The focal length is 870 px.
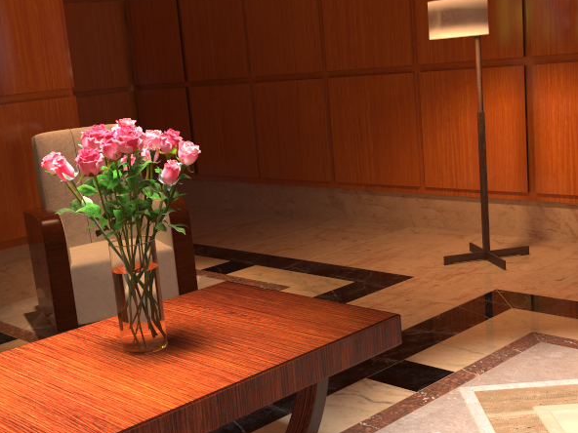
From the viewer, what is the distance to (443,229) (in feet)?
19.1

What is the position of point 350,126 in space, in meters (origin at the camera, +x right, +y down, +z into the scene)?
(0.43, -0.63, 6.14)

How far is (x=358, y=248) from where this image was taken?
549 centimetres

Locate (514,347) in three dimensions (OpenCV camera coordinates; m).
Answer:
(0.91, 0.53, 3.53)

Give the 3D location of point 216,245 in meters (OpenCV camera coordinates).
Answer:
(-0.50, 0.20, 5.95)

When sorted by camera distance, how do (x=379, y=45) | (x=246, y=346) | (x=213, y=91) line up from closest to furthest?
(x=246, y=346) < (x=379, y=45) < (x=213, y=91)

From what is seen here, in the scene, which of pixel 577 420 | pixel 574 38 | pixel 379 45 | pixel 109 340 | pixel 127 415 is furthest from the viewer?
pixel 379 45

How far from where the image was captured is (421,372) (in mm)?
3347

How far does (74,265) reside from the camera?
4116 mm

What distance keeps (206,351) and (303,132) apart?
4.44 m

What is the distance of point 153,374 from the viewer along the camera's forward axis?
6.66 ft

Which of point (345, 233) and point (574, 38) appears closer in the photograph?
point (574, 38)

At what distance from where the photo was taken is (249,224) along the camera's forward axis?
657 cm

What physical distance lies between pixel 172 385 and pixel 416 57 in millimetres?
4114

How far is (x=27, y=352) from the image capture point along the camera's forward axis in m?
2.28

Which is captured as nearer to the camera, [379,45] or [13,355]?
[13,355]

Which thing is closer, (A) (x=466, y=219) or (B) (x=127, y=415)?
(B) (x=127, y=415)

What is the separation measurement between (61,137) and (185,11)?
3025mm

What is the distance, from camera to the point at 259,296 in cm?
262

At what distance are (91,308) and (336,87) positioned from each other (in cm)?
275

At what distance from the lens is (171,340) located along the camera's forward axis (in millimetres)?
2273

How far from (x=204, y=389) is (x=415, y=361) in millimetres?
1707

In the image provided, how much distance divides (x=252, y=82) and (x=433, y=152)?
70.3 inches
